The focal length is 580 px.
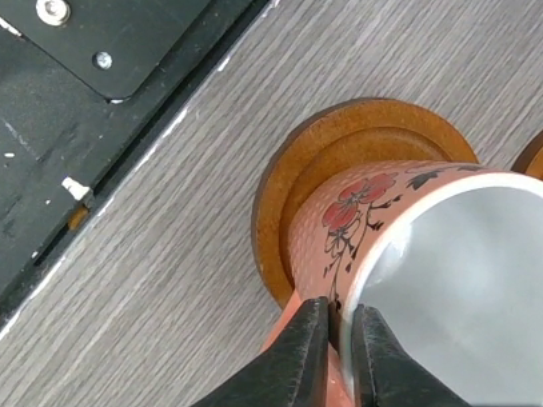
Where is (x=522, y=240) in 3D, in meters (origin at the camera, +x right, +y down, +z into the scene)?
(0.079, 0.012, 0.172)

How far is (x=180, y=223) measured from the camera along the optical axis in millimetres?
237

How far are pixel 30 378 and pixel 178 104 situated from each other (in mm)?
122

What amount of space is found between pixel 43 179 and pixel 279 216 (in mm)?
87

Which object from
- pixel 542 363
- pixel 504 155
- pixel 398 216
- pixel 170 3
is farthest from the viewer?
pixel 504 155

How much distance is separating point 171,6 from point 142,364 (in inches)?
5.58

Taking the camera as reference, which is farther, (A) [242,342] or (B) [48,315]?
(A) [242,342]

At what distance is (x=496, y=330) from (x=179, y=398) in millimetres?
142

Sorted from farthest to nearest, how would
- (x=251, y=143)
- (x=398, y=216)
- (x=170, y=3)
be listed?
(x=251, y=143)
(x=170, y=3)
(x=398, y=216)

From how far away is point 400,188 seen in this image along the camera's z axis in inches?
5.93

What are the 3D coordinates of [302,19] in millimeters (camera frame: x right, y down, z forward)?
(13, -72, 232)

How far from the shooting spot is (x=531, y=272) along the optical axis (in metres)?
0.17

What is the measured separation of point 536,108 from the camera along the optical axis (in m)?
0.27

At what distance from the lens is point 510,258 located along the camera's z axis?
0.591ft

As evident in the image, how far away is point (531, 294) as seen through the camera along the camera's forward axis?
0.17 metres

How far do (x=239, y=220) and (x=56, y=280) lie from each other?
0.07 meters

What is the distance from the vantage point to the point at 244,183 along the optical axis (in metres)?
0.24

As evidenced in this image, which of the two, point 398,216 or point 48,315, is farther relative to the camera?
point 48,315

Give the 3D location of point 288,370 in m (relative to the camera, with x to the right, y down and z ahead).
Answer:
(0.003, 0.027, 0.093)

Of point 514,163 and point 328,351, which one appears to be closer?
point 328,351

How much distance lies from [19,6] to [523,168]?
0.695 feet

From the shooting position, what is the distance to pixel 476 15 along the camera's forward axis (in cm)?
24.8

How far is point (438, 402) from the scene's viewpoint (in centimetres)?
7.8
